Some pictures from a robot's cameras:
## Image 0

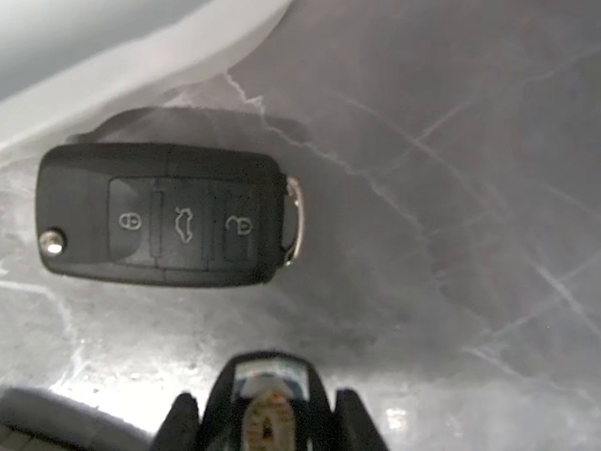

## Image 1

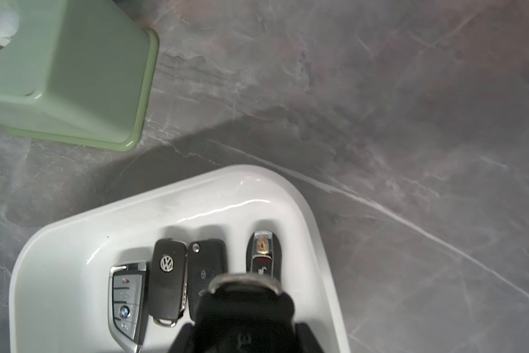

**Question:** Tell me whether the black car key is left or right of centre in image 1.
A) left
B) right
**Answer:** A)

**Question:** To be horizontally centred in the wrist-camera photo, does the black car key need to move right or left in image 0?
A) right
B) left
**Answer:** A)

